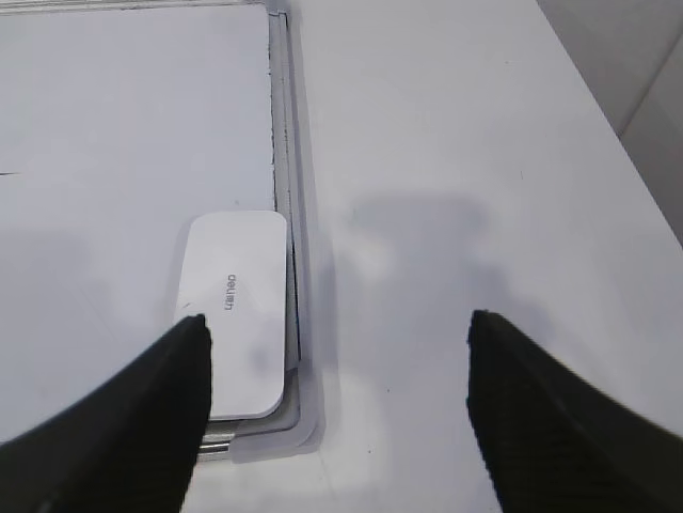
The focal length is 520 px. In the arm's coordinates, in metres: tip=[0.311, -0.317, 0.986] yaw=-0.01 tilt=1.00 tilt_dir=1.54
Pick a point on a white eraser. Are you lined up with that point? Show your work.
White eraser: pixel (237, 310)
Where the gripper would land if lowered straight down: (323, 470)
Error right in the picture ≈ -0.047 m
Error up in the picture ≈ 0.076 m
Picture right, in the arm's axes = (cos(yaw), sin(yaw)) = (cos(-0.01), sin(-0.01)) = (1.000, -0.010)
Picture up, in the arm's axes = (-sin(yaw), cos(yaw)) = (0.010, 1.000)
Move = error right * picture right + error up * picture up = -0.047 * (1.000, -0.010) + 0.076 * (0.010, 1.000) = (-0.046, 0.076) m
New position = tip + move = (0.311, -0.317) + (-0.046, 0.076) = (0.265, -0.241) m
Distance to move = sqrt((-0.046)^2 + 0.076^2) = 0.089 m
Lined up (within 0.02 m)? 0.089 >= 0.02, so no
